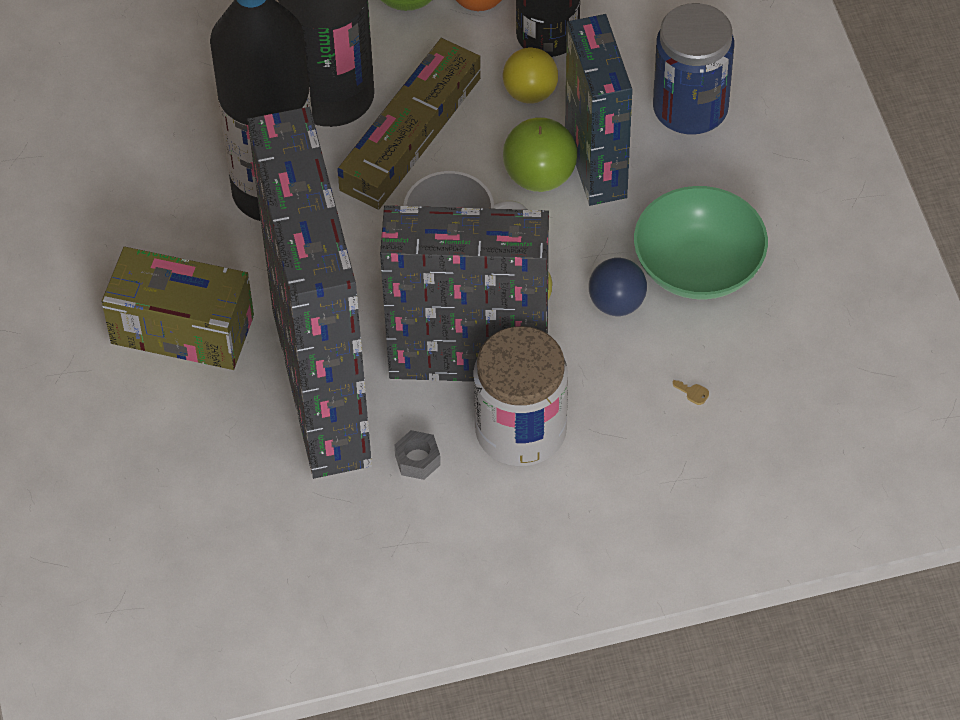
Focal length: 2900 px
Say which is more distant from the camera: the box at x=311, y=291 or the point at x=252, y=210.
point at x=252, y=210

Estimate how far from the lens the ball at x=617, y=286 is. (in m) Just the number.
2.77

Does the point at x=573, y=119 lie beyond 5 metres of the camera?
no

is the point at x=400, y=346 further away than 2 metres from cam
yes

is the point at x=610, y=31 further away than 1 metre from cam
yes

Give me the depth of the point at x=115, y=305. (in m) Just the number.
2.74

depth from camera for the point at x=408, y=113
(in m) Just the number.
2.91

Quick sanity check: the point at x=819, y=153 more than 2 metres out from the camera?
yes

